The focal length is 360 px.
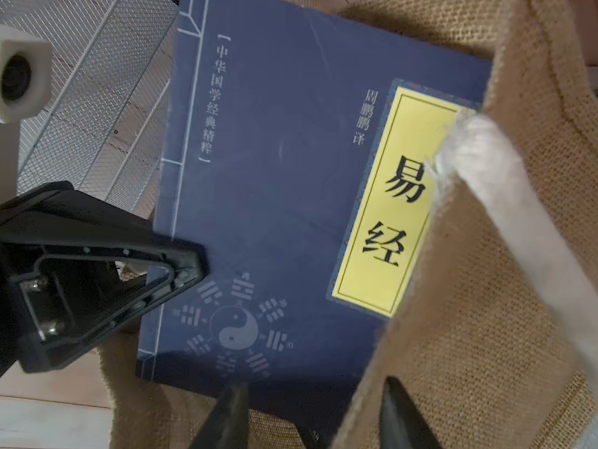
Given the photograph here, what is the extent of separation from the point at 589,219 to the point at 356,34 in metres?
0.13

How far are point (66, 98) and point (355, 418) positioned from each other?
0.44m

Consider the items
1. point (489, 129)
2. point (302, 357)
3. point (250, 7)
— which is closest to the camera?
point (489, 129)

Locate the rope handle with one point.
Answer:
[548,265]

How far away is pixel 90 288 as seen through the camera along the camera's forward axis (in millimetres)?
156

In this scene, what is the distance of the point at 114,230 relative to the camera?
0.488 ft

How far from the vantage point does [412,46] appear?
0.12 metres

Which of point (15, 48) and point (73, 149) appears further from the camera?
point (73, 149)

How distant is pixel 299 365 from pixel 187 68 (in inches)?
4.83

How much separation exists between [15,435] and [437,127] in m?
0.64

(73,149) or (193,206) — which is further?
(73,149)

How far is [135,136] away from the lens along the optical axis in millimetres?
448

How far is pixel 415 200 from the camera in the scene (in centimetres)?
13.7

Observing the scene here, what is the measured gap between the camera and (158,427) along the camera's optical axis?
0.19m

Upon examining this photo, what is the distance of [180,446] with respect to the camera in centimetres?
18.8

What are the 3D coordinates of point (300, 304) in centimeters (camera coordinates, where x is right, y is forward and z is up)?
(0.1, 15.6, -3.1)

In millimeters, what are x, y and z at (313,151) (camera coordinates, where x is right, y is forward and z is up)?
(6, 133, 26)

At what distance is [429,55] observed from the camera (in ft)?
0.39
